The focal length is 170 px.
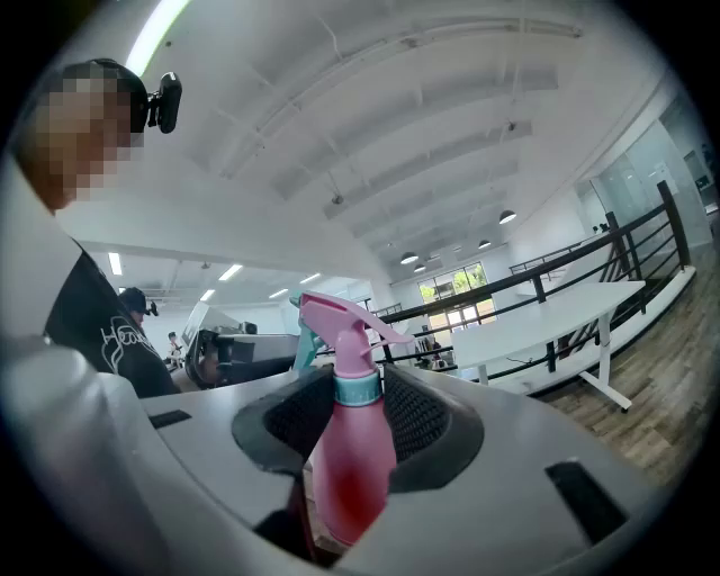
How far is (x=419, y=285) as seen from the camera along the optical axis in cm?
842.3

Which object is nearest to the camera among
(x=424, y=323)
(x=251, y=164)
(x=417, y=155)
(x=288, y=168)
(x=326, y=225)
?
(x=251, y=164)

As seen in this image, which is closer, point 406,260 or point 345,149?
point 345,149

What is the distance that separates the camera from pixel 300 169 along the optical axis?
9.010 feet

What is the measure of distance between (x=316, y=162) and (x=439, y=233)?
5.981 meters

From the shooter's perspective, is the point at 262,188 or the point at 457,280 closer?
the point at 262,188

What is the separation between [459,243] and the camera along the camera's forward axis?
24.207 feet

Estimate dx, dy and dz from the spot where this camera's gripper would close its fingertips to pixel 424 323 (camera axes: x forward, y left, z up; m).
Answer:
(8.740, -3.562, -2.063)

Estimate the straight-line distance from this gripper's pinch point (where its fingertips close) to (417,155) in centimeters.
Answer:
452.4

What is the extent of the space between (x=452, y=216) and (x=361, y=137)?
16.302 ft

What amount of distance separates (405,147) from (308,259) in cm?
326.4

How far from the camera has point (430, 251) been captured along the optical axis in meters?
7.768

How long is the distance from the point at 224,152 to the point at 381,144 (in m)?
2.771

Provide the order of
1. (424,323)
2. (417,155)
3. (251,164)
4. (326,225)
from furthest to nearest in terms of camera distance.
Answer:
1. (424,323)
2. (326,225)
3. (417,155)
4. (251,164)

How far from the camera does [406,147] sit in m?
2.970

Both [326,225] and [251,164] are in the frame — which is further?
[326,225]

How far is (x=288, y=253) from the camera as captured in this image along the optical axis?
328.6cm

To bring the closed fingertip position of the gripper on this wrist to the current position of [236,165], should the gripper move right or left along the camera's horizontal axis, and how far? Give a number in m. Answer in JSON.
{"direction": "left", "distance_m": 1.856}

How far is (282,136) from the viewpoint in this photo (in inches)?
79.05

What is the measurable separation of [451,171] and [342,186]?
303.7 centimetres

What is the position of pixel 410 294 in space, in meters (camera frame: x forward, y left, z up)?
(8.488, -2.575, -0.477)

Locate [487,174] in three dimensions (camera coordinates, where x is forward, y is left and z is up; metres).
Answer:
(3.966, -3.959, 3.410)

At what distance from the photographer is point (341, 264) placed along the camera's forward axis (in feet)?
16.285

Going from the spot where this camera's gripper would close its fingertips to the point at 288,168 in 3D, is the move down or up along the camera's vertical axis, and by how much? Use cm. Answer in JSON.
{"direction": "up", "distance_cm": 220.5}

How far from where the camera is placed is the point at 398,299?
8574 mm

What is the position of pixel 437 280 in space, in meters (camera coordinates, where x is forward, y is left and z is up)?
(8.217, -3.941, 0.215)

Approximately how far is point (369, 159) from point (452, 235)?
19.388ft
